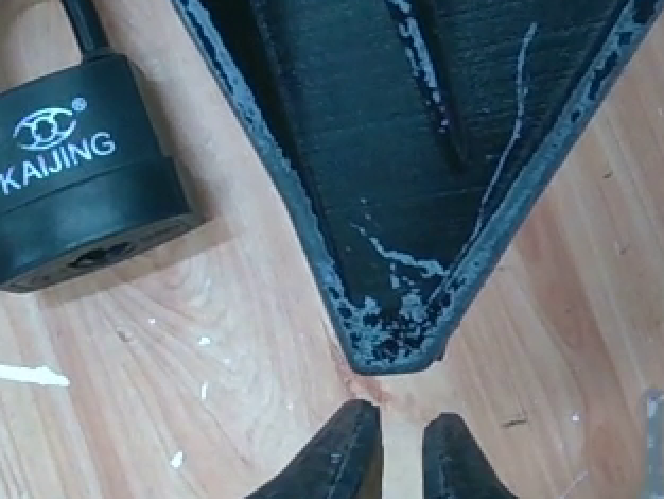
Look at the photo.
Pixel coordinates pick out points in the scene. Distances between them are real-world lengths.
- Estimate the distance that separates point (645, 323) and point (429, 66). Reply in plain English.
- Around 17.2 cm, point to point.
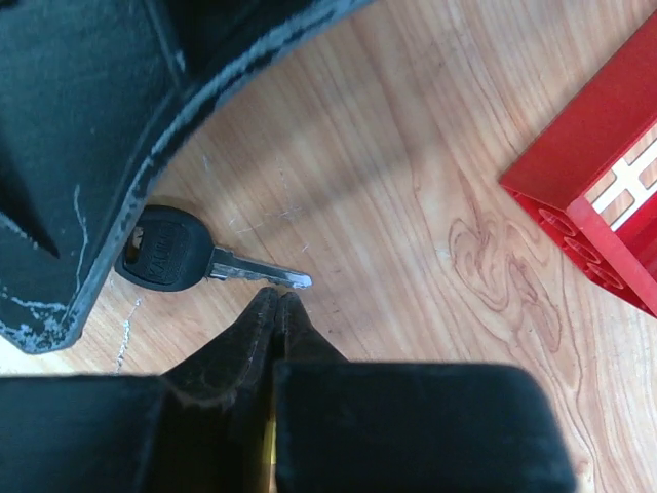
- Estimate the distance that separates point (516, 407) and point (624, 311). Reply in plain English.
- Around 19.6 cm, point to point.
